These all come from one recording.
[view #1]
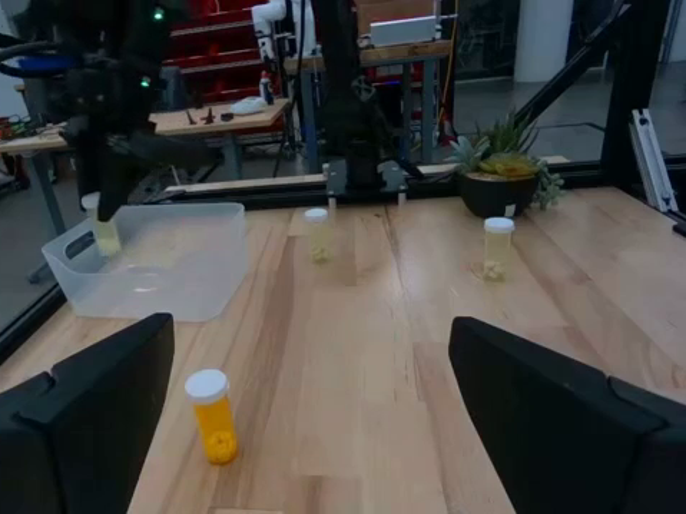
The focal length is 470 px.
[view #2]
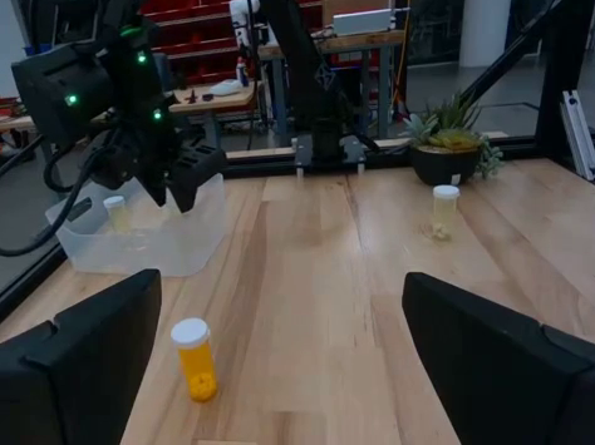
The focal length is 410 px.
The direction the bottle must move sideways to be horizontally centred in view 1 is right.
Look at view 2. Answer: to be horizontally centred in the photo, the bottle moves right.
